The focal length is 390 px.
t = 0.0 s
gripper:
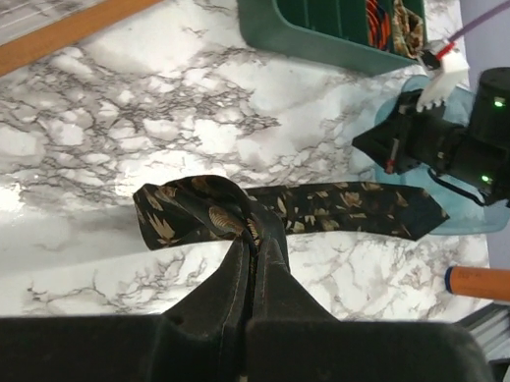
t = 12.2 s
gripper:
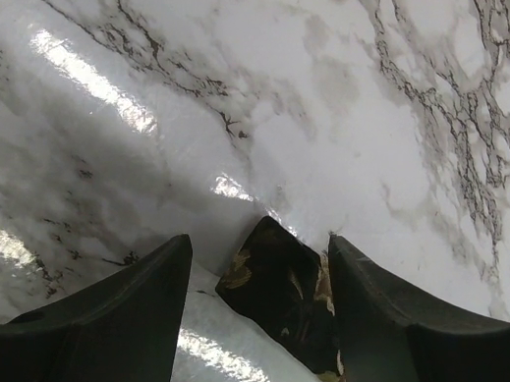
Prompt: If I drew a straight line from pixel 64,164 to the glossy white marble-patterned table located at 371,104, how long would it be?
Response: 135 millimeters

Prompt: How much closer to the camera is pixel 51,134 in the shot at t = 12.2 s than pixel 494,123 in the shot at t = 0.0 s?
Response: 224 millimeters

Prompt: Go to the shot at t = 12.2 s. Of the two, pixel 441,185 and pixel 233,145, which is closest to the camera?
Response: pixel 233,145

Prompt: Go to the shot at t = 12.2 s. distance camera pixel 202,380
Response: 168 millimeters

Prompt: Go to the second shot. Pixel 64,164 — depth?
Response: 135 millimeters

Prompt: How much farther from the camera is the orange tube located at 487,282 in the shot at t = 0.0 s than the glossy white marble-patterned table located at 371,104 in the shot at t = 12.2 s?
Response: 468 millimeters

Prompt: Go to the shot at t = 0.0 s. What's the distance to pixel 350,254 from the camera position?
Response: 576 millimeters

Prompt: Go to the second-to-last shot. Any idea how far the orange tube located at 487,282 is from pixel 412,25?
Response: 457 millimeters

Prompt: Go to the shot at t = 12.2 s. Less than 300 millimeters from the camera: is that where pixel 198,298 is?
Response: yes

